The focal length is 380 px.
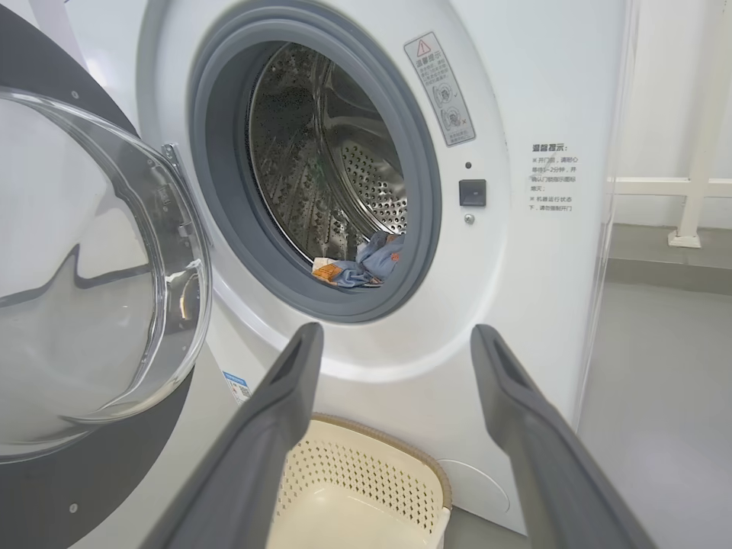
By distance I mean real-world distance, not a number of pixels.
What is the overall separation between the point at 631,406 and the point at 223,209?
72.0 centimetres

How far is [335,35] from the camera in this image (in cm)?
29.3

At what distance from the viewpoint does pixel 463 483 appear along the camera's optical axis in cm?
45.2

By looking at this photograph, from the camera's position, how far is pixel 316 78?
0.604 meters

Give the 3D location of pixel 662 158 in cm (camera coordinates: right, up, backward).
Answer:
(70.8, 27.8, -84.1)

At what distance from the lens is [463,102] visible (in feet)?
0.879

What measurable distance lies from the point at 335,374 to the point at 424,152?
1.037 feet

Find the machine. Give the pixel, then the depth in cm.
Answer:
[547, 91], 22.3 cm

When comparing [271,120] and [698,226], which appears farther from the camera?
[698,226]

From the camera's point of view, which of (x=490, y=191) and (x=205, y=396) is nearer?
(x=490, y=191)

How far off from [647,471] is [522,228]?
0.492 metres

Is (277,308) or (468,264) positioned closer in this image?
(468,264)

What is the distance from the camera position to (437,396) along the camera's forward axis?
1.324 feet

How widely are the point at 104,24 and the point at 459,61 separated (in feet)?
1.296

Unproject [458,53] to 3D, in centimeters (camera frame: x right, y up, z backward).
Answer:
(6.4, 15.4, -25.4)

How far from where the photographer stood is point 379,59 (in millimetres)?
287

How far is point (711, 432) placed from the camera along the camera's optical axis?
53.8 cm

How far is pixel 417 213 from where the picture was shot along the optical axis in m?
0.325
